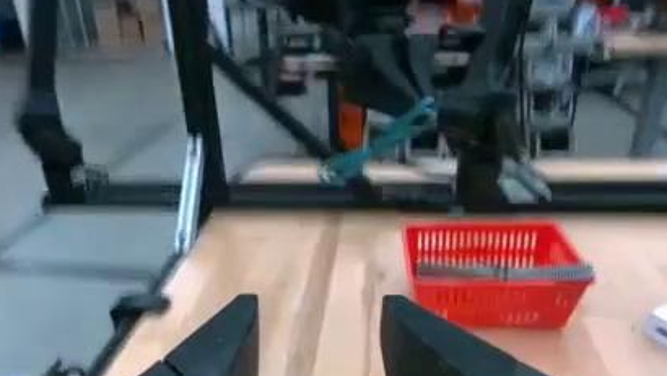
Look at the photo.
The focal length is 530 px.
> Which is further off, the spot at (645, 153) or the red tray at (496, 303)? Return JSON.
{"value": "spot at (645, 153)"}
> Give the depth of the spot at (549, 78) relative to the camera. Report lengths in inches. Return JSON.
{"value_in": 78.9}
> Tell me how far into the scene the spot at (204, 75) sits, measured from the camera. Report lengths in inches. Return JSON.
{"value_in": 25.3}
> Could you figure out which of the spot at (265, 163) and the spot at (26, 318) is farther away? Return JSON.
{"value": "spot at (26, 318)"}
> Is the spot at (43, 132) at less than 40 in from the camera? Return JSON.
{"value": true}
